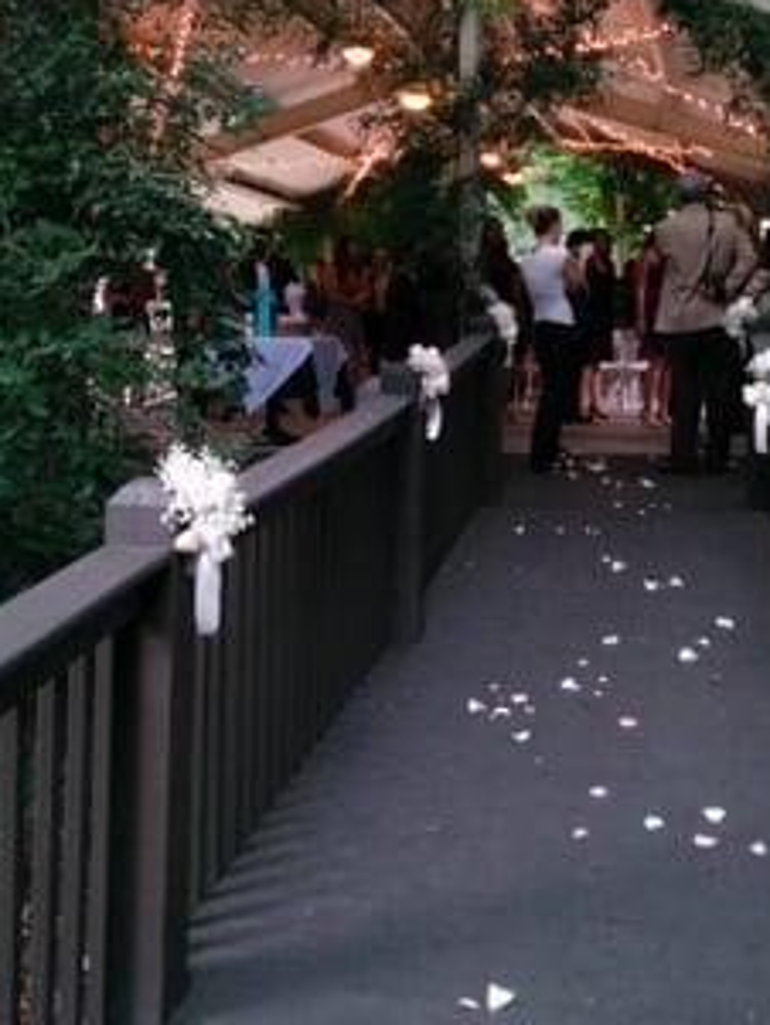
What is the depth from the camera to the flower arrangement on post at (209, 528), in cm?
354.5
